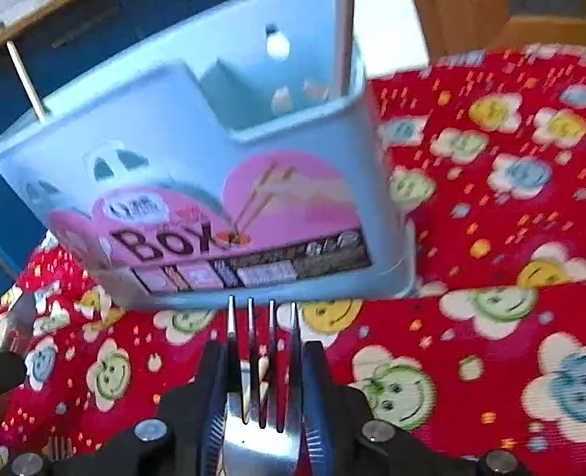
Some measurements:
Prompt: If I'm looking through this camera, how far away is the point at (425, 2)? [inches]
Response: Roughly 43.3 inches.

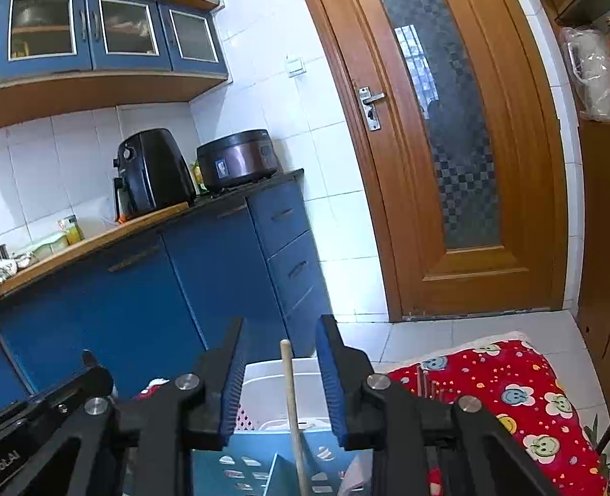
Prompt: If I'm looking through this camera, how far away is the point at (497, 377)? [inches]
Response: Roughly 10.9 inches.

